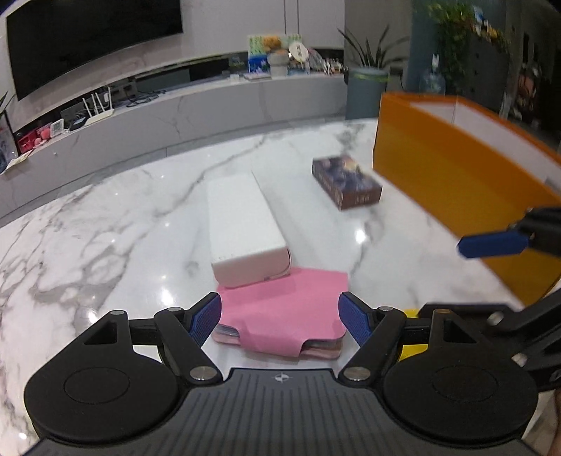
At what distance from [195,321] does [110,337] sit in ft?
0.124

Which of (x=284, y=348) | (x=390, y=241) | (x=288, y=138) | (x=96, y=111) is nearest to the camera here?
(x=284, y=348)

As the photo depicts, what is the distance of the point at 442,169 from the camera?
0.746 ft

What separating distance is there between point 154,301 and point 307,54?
1.731 meters

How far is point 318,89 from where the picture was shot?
56.80 inches

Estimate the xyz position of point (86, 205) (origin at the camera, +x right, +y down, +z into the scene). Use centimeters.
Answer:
(-29.1, -4.5, 31.0)

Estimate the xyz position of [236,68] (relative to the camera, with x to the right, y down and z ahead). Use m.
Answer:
(-0.283, -1.059, 1.400)

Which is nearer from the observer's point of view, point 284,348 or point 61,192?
point 284,348

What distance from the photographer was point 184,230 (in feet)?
0.857

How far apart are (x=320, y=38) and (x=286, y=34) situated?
250mm

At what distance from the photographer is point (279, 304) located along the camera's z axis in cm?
17.3

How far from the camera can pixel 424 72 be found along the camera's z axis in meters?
1.702

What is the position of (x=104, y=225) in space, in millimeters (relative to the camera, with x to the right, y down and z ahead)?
(-223, -13, 274)

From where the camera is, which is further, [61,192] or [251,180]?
[61,192]

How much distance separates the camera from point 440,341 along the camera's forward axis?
0.069 m

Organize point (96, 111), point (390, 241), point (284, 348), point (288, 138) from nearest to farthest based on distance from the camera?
point (284, 348), point (390, 241), point (288, 138), point (96, 111)

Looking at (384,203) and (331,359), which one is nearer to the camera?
(331,359)

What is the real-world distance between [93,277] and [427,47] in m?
2.569

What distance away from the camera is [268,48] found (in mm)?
1314

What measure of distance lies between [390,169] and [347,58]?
1742 millimetres

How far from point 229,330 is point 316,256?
102 mm

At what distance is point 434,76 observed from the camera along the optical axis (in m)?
1.622

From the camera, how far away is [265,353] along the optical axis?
161mm
